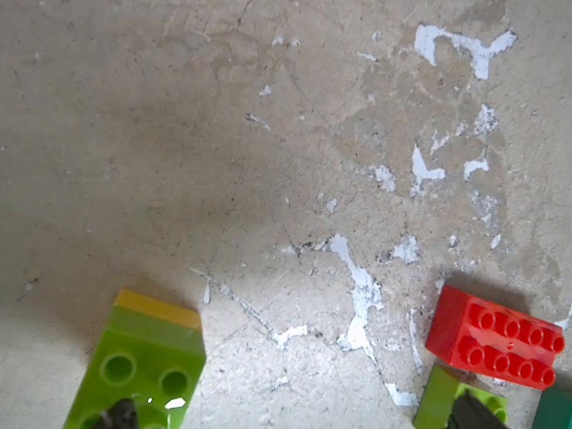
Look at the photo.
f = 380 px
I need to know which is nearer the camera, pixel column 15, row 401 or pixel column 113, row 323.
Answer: pixel column 113, row 323
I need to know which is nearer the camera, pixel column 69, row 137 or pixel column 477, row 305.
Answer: pixel column 69, row 137
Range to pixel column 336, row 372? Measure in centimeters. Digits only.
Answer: 17.7
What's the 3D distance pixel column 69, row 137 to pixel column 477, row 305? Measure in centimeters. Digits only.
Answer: 18.2
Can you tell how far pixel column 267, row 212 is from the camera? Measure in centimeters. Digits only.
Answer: 16.1
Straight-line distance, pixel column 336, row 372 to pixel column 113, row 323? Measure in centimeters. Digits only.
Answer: 10.4
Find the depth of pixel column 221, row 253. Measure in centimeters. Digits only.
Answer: 15.8
